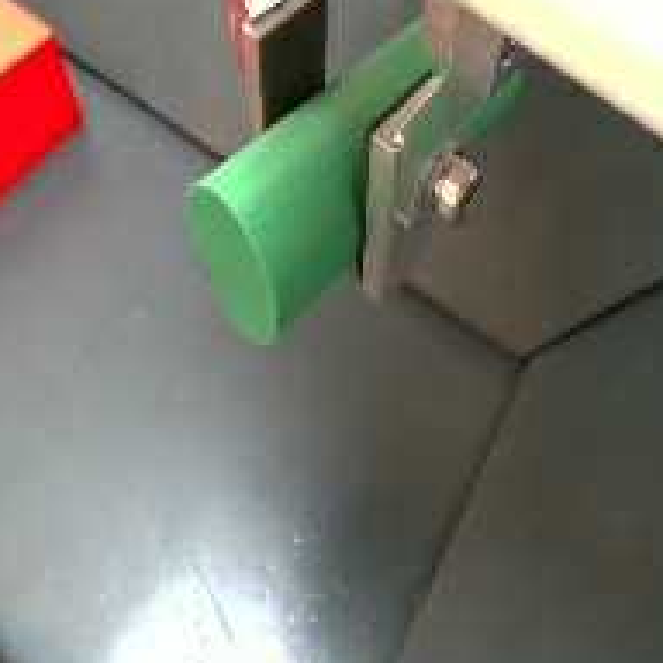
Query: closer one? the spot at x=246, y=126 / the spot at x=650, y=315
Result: The spot at x=650, y=315.
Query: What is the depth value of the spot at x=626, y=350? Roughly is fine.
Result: Roughly 9 inches.
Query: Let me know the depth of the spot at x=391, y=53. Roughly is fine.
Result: Roughly 6 inches.
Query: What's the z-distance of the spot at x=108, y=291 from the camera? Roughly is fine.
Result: Roughly 11 inches.
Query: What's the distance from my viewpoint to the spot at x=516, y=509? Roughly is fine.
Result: Roughly 8 inches.
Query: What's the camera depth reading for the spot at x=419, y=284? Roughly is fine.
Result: Roughly 11 inches.
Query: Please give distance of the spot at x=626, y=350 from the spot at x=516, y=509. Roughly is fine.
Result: Roughly 3 inches.
